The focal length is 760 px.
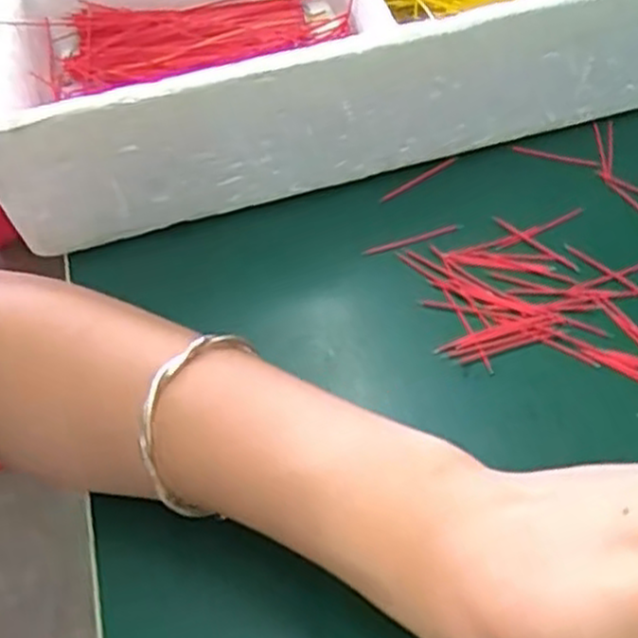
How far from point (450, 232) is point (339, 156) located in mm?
65

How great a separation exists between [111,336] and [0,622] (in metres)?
0.965

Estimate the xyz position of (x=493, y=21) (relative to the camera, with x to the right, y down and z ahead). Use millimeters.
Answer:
(77, -132, 320)

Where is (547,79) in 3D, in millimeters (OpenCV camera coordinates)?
(111, -116, 351)

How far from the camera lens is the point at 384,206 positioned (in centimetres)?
37.0

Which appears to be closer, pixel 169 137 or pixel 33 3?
pixel 169 137

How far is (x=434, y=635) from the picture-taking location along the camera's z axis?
0.665ft

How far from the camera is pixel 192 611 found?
26.4 centimetres

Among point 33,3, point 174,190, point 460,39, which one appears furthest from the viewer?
point 33,3

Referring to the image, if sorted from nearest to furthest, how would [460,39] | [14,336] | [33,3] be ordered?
[14,336] → [460,39] → [33,3]

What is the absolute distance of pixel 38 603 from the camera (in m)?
1.099

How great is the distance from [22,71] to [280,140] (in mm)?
131

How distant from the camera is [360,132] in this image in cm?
35.3

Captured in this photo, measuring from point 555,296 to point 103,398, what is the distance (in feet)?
0.599

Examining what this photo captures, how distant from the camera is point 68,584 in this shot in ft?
3.623

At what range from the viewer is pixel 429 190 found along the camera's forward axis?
0.369m

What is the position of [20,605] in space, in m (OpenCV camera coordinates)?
(-0.390, 0.372, 1.099)

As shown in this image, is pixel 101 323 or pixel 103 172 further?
pixel 103 172

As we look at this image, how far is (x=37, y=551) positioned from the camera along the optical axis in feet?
3.701

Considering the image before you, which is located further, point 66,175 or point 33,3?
point 33,3

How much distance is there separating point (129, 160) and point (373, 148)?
0.113 metres

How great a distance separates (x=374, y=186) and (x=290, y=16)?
0.132 meters

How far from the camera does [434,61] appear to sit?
0.329 meters
